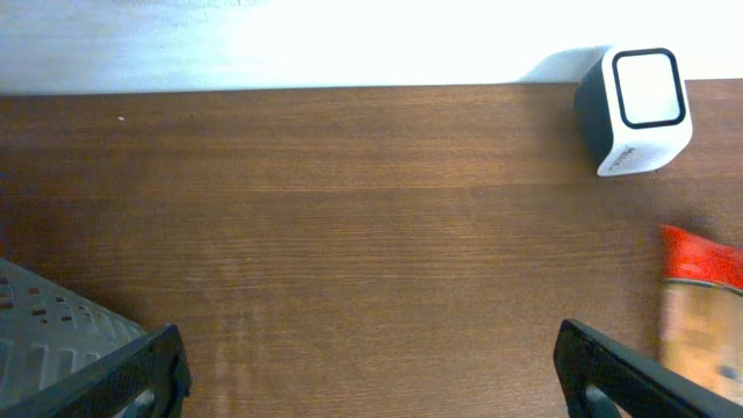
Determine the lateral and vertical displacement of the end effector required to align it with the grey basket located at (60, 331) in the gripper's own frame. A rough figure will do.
Left 181 mm, down 87 mm.

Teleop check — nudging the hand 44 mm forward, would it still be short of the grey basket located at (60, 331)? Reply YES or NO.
YES.

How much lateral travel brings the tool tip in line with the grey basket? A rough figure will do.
Left 181 mm.

